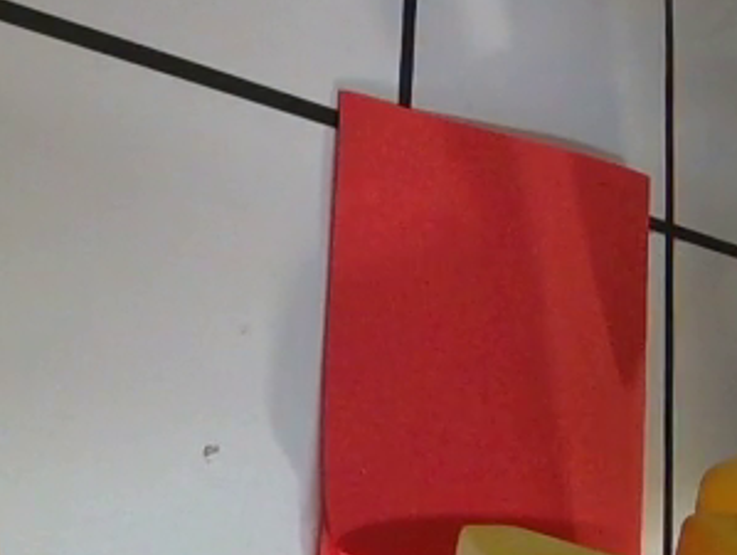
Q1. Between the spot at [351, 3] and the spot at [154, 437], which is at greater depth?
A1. spot at [351, 3]

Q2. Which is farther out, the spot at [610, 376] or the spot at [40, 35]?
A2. spot at [610, 376]

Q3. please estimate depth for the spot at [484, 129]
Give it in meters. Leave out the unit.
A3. 0.231

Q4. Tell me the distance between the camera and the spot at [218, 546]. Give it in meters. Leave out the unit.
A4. 0.176

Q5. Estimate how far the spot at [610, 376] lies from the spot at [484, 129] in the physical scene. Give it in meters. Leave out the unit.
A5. 0.071

